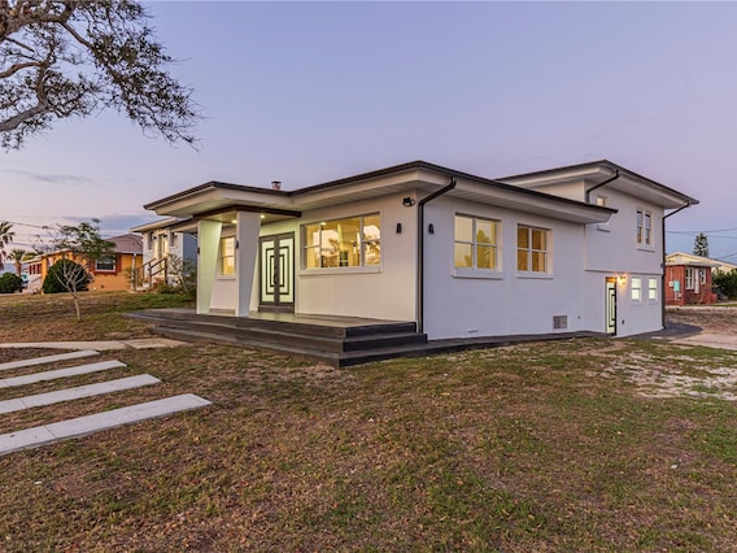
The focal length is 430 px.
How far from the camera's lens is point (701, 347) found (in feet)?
28.9

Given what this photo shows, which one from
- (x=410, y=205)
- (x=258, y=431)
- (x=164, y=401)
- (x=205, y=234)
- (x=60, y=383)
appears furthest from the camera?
(x=205, y=234)

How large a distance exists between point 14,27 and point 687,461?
1107cm

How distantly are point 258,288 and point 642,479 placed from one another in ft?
34.3

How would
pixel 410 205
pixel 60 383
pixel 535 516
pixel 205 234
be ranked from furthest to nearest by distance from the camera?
pixel 205 234 > pixel 410 205 > pixel 60 383 > pixel 535 516

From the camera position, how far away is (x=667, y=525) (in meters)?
2.28

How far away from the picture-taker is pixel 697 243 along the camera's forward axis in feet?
190

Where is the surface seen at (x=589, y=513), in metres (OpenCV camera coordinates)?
(1.25, 1.33, 2.41)

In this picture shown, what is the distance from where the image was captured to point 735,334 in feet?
41.8

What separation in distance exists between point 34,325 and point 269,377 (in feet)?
33.5

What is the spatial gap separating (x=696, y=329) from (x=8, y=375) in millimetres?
18626

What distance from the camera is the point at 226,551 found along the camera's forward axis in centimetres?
216

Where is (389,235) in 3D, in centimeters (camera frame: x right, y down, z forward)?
(43, -81, 860)

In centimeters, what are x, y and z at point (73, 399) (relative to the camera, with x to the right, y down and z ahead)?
(-330, 137, 490)

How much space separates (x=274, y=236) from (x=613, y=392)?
28.8ft

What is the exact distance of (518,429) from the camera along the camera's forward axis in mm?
3732

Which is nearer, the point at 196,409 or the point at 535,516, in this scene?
the point at 535,516

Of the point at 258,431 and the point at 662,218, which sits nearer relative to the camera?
the point at 258,431

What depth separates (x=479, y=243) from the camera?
9.39 m

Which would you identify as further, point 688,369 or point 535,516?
point 688,369

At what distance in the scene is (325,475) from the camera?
2.97 metres

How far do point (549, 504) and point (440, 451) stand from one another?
3.04 feet

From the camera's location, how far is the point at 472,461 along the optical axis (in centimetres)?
312
